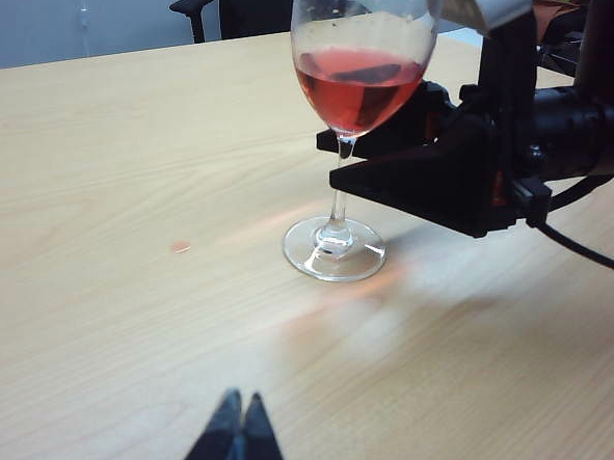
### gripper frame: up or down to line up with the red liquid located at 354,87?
up

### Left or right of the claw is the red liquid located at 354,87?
right

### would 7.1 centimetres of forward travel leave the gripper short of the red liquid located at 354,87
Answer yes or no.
yes

